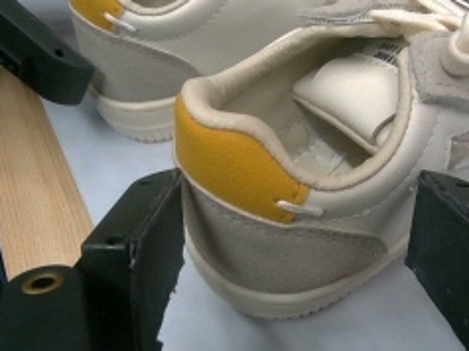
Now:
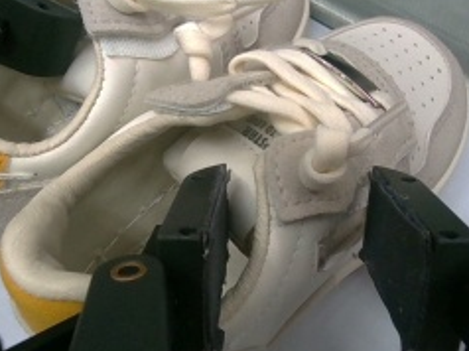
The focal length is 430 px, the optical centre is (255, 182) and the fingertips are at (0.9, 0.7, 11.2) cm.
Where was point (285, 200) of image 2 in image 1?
[428, 79]
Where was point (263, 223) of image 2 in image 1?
[405, 101]
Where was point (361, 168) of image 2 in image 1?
out of view
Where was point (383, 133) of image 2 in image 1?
out of view
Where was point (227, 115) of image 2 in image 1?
[368, 28]
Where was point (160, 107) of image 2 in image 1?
[310, 18]
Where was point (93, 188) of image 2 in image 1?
[241, 93]
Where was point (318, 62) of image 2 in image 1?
[452, 0]
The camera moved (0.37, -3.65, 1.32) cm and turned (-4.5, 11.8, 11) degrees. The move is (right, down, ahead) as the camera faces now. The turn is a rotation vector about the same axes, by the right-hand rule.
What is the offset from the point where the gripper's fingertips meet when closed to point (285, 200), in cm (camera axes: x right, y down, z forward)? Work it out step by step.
Same point in image 1: (428, 79)
Lens distortion: small
Corrected for the turn = (428, 79) rotated by (4.5, -11.8, -11) degrees = (310, 27)
Shift in y = 27 - 200 = -173 px
Pixels from centre = 27 - 182 = -155 px
Depth = (focal length · move down - pixels from centre · move ahead) / shift = (430 · (-3.65) - (-155) · 1.32) / (-173) = (-1569.5 - (-204.6)) / (-173) = -1364.9 / (-173) = 7.9 cm
Right of the camera = (x - centre x) · depth / focal length = (285 - 255) · 7.9 / 430 = 0.6 cm
Down from the camera = (y - centre y) · depth / focal length = (200 - 182) · 7.9 / 430 = 0.3 cm
From the fingertips = (right, down, depth) - fingertips = (0.6, 0.3, 7.9) - (0.9, 0.7, 11.2) = (-0.3, -0.4, -3.3) cm
Would the fingertips close on that exact spot? maybe
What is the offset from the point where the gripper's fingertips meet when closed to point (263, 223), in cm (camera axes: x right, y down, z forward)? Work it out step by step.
Same point in image 1: (405, 101)
Lens distortion: small
Corrected for the turn = (405, 101) rotated by (4.5, -11.8, -11) degrees = (293, 52)
Shift in y = 52 - 223 = -171 px
Pixels from centre = 52 - 182 = -130 px
Depth = (focal length · move down - pixels from centre · move ahead) / shift = (430 · (-3.65) - (-130) · 1.32) / (-171) = (-1569.5 - (-171.6)) / (-171) = -1397.9 / (-171) = 8.2 cm
Right of the camera = (x - centre x) · depth / focal length = (263 - 255) · 8.2 / 430 = 0.2 cm
Down from the camera = (y - centre y) · depth / focal length = (223 - 182) · 8.2 / 430 = 0.8 cm
From the fingertips = (right, down, depth) - fingertips = (0.2, 0.8, 8.2) - (0.9, 0.7, 11.2) = (-0.7, 0.1, -3.0) cm
Would the fingertips close on that exact spot? maybe
